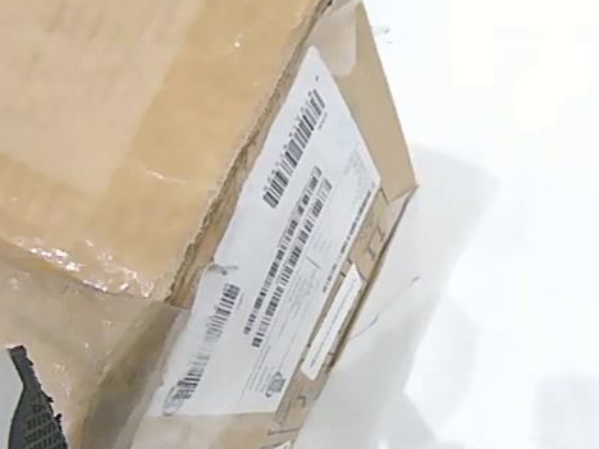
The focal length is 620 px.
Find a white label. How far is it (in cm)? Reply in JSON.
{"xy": [306, 196], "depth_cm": 18.7}
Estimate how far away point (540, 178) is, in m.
0.29
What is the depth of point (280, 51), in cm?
14.8
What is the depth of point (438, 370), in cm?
28.9
